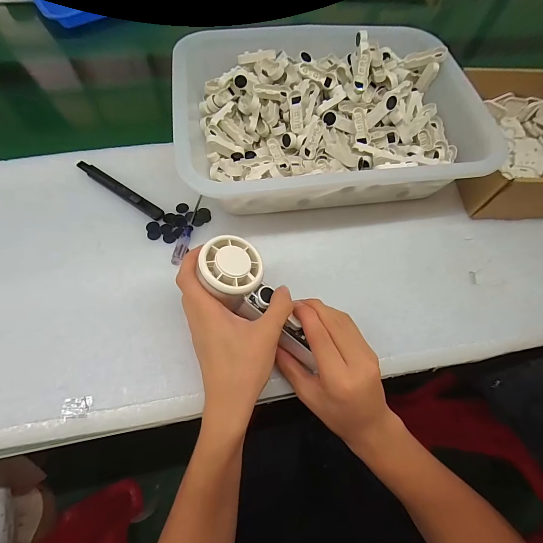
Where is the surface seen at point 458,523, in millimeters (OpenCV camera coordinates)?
(158, 213, 258)

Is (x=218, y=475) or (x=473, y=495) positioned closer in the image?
(x=218, y=475)

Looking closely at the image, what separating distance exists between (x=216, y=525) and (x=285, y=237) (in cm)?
28.2

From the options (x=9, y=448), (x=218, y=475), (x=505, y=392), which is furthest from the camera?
(x=505, y=392)

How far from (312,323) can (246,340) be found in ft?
0.182

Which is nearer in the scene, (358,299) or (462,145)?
(358,299)

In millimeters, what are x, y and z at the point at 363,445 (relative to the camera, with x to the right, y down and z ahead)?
(77, 146, 256)

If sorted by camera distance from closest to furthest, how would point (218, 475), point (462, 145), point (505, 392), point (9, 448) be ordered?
1. point (218, 475)
2. point (9, 448)
3. point (462, 145)
4. point (505, 392)

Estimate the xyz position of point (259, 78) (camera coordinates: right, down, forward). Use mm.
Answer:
(-16, -246, 388)

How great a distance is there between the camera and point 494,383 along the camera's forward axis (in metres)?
0.448

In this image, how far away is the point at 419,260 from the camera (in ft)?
1.188

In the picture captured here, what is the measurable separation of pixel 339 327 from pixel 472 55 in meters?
0.977

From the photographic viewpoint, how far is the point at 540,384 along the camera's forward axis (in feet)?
1.323

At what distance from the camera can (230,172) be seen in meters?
0.339

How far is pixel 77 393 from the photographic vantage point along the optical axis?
0.276m

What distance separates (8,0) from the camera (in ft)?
1.889

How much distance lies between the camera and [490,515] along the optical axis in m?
0.262

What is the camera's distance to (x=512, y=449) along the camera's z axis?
20.36 inches

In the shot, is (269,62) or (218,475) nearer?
(218,475)

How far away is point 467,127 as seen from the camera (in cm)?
36.3

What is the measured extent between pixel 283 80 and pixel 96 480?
1108 millimetres

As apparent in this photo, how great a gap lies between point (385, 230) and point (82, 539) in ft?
2.863

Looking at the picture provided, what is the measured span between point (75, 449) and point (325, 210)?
3.256 feet
